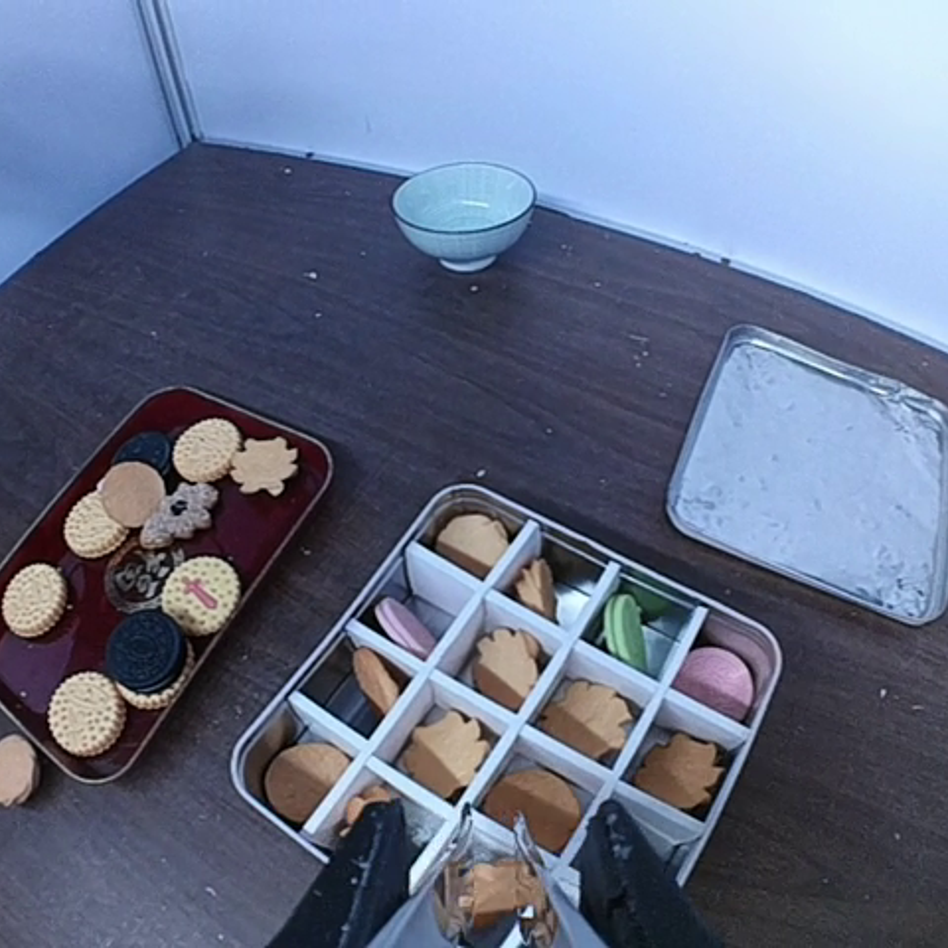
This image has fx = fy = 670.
in this photo, which way does the red tray seen at (14, 670) have to slide to end up at the leaf-shaped golden cookie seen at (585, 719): right or left?
right
Hey, if I nudge the gripper 40 centimetres forward, are the fingertips going to end up short of the red tray seen at (14, 670)? Reply YES or NO.
NO
